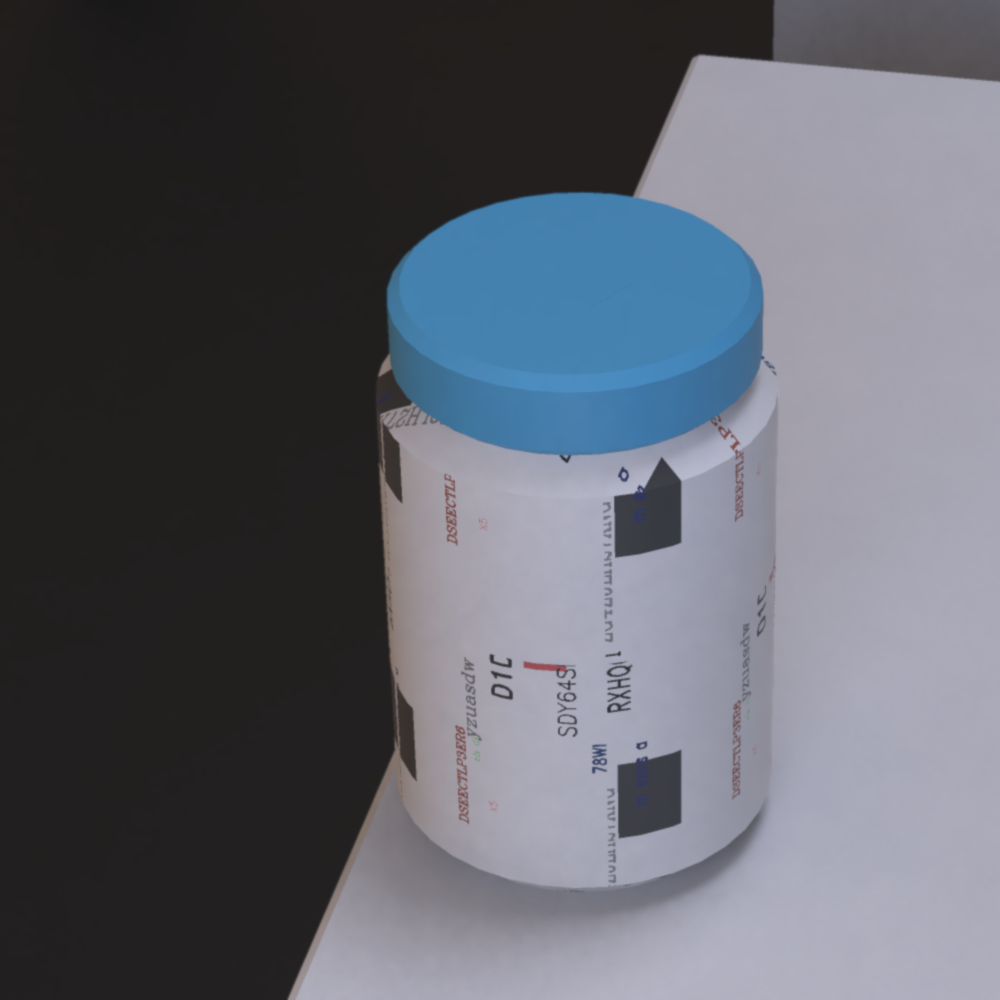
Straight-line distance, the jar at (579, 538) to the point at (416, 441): 31 millimetres.
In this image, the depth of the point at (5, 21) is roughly 2726 millimetres.
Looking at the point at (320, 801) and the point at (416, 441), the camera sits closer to the point at (416, 441).
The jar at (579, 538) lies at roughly 587 millimetres from the camera.
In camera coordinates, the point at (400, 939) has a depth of 627 millimetres.
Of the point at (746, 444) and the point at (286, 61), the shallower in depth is the point at (746, 444).
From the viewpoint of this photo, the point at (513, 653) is 603 millimetres away.
